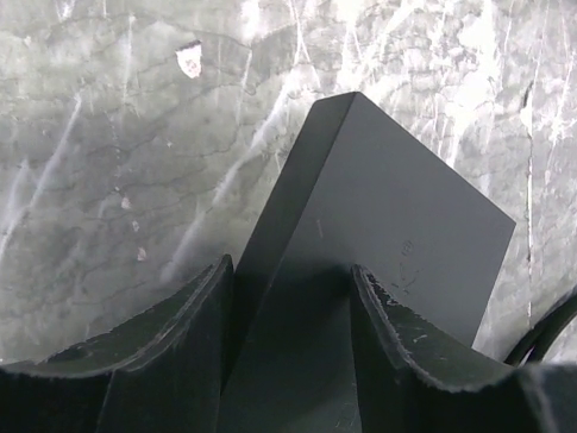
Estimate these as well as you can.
how much farther pixel (508, 288) is than pixel (93, 331): 10 centimeters
d(pixel (508, 288), pixel (93, 331)): 20 centimeters
sensor-to-pixel (574, 87) distance: 25 centimeters
Euclidean pixel (269, 330)–pixel (443, 264): 7 centimeters
camera-to-pixel (443, 264) distance: 16 centimeters
line length pixel (574, 87) to pixel (221, 95): 21 centimeters
pixel (269, 330) z-depth: 13 centimeters
